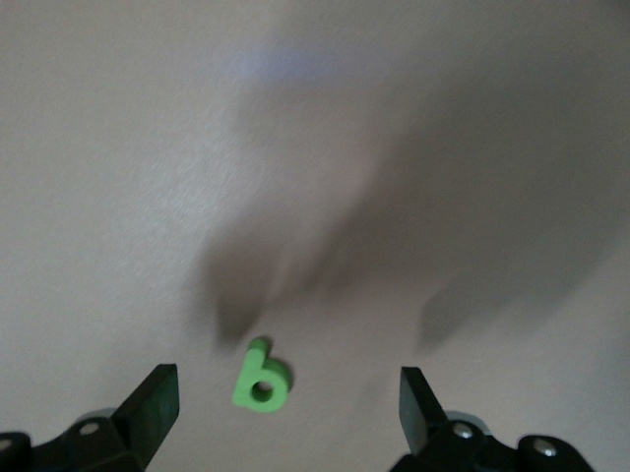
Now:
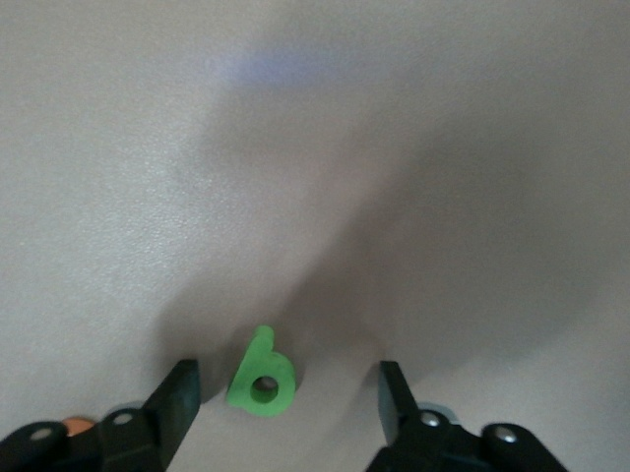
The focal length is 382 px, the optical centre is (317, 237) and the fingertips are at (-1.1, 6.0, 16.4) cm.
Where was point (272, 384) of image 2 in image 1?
[268, 387]
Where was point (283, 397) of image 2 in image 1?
[278, 397]
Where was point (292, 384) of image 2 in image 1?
[286, 387]
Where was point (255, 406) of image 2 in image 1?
[255, 404]
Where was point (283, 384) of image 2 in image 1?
[278, 387]
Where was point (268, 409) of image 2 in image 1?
[266, 406]
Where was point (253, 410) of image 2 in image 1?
[253, 407]
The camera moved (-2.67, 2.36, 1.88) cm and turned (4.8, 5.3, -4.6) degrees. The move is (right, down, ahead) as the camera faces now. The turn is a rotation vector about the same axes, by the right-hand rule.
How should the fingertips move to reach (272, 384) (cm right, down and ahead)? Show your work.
Same point in image 1: (268, 387)
Lens distortion: small
Without the rotation = (268, 387) rotated by (-4.8, -5.3, 4.6) degrees = (215, 422)
Disparity in x = 215 − 272 = -57 px
Pixels from centre = 215 − 317 = -102 px
Depth = (focal length × move right − pixels from centre × move ahead) / disparity = (382 × (-2.67) − (-102) × 1.88) / (-57) = (-1019.94 − (-191.76)) / (-57) = -828.18 / (-57) = 14.5 cm
Right of the camera = (x − centre x) × depth / focal length = (272 − 317) × 14.5 / 382 = -1.7 cm
Down from the camera = (y − centre y) × depth / focal length = (384 − 237) × 14.5 / 382 = 5.6 cm
From the fingertips = (right, down, depth) − fingertips = (-1.7, 5.6, 14.5) − (-1.1, 6.0, 16.4) = (-0.6, -0.4, -1.9) cm
Would the fingertips close on that exact spot? yes
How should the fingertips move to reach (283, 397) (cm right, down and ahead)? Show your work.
Same point in image 1: (278, 397)
Lens distortion: small
Without the rotation = (278, 397) rotated by (-4.8, -5.3, 4.6) degrees = (225, 434)
Disparity in x = 225 − 283 = -58 px
Pixels from centre = 225 − 317 = -92 px
Depth = (focal length × move right − pixels from centre × move ahead) / disparity = (382 × (-2.67) − (-92) × 1.88) / (-58) = (-1019.94 − (-172.96)) / (-58) = -846.98 / (-58) = 14.6 cm
Right of the camera = (x − centre x) × depth / focal length = (283 − 317) × 14.6 / 382 = -1.3 cm
Down from the camera = (y − centre y) × depth / focal length = (397 − 237) × 14.6 / 382 = 6.1 cm
From the fingertips = (right, down, depth) − fingertips = (-1.3, 6.1, 14.6) − (-1.1, 6.0, 16.4) = (-0.2, 0.1, -1.8) cm
Would the fingertips close on that exact spot? yes
